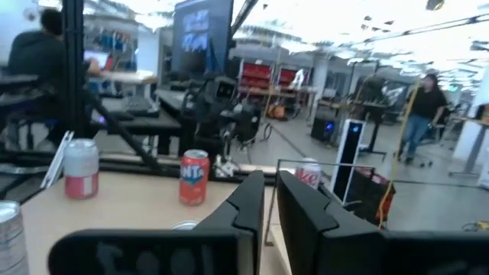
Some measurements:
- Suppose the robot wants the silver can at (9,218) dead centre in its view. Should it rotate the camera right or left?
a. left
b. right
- a
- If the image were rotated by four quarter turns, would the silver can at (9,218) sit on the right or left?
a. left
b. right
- a
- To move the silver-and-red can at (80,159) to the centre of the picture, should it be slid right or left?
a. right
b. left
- a
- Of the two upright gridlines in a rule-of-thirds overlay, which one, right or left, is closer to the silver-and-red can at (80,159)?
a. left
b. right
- a
